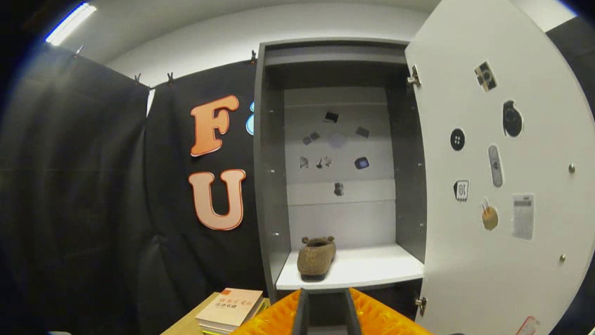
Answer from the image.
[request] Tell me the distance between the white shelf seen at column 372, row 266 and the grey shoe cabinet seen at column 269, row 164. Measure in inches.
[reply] I'd say 14.4 in.
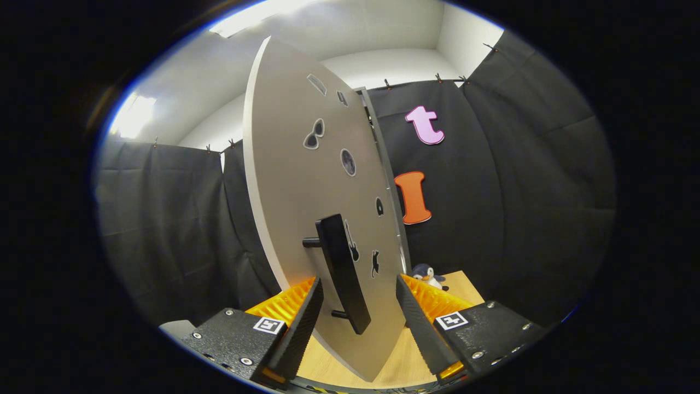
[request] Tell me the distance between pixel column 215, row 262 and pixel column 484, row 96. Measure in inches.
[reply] I'd say 85.4 in.
